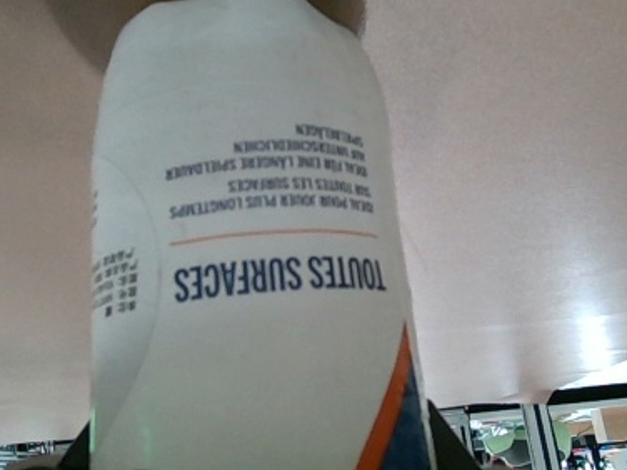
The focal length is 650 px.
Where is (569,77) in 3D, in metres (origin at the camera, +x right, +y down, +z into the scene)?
(0.080, -0.049, 0.198)

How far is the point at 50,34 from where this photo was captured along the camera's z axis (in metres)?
0.160

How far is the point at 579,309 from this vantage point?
1.733ft

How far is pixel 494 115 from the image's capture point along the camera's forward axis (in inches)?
8.52

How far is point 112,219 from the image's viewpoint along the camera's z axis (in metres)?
0.121

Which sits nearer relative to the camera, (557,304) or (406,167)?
(406,167)

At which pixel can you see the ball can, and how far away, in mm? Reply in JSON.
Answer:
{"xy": [254, 340], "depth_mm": 106}

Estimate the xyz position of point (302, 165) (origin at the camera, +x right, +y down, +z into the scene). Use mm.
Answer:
(-2, -13, 118)

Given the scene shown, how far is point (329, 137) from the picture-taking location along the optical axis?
124 millimetres

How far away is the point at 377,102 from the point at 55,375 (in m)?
0.551

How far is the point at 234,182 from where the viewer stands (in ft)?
0.376

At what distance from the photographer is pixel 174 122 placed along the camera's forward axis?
0.121 m

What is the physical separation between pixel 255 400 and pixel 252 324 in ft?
0.040

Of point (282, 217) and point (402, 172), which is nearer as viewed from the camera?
point (282, 217)

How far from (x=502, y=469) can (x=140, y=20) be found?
118 mm

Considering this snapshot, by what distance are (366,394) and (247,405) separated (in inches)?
0.79

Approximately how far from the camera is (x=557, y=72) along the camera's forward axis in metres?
0.195
